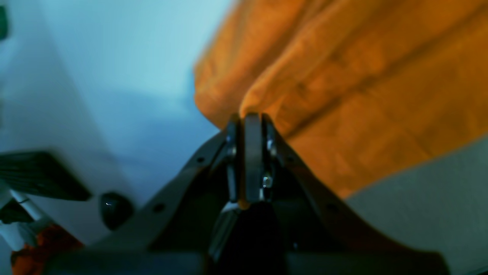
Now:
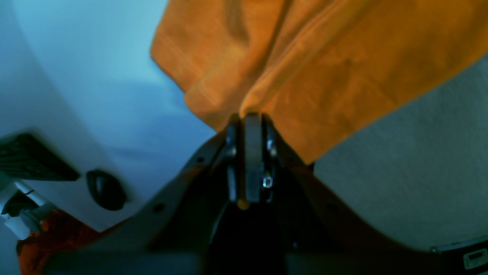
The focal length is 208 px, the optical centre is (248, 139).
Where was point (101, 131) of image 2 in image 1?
[129, 158]
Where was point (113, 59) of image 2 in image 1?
[157, 97]
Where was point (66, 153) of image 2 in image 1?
[86, 174]
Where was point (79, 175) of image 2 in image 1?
[91, 195]
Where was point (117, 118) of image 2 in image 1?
[148, 148]
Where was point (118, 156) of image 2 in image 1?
[140, 182]
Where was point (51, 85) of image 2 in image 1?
[89, 112]
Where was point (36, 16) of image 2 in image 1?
[91, 54]
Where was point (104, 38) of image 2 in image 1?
[154, 80]
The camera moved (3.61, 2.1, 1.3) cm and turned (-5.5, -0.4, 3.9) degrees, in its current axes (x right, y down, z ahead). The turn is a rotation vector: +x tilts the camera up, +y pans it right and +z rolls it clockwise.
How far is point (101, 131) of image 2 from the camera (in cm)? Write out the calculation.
Match in image 1: (129, 158)
Lens distortion: small
With the camera's turn undone = (129, 158) rotated by (5.5, 0.4, -3.9) degrees = (132, 146)
Disparity in x = 132 − 101 = 31 px
Pixels from centre = 132 − 248 = -116 px
Depth = (focal length × move right − pixels from centre × move ahead) / disparity = (208 × 3.61 − (-116) × 1.3) / 31 = (750.88 − (-150.8)) / 31 = 901.68 / 31 = 29.1 cm
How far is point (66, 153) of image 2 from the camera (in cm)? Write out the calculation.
Match in image 1: (86, 174)
Lens distortion: small
With the camera's turn undone = (86, 174) rotated by (5.5, 0.4, -3.9) degrees = (93, 164)
Disparity in x = 93 − 66 = 27 px
Pixels from centre = 93 − 248 = -155 px
Depth = (focal length × move right − pixels from centre × move ahead) / disparity = (208 × 3.61 − (-155) × 1.3) / 27 = (750.88 − (-201.5)) / 27 = 952.38 / 27 = 35.3 cm
